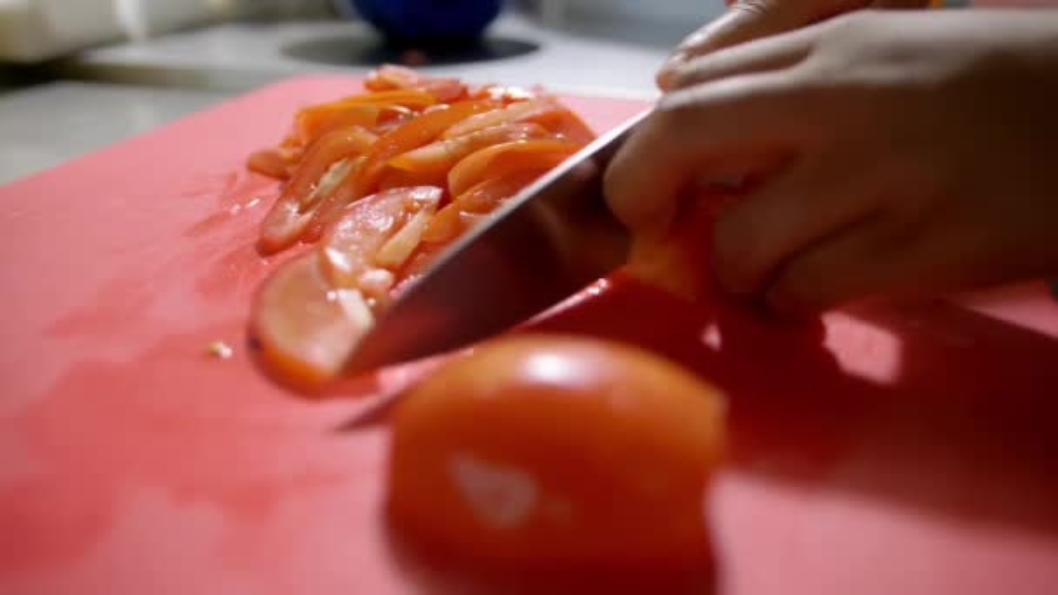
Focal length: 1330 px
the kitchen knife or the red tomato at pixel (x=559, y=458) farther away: kitchen knife
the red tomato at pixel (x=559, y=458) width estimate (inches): 2.1
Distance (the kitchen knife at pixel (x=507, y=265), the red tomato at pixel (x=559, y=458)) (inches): 3.5
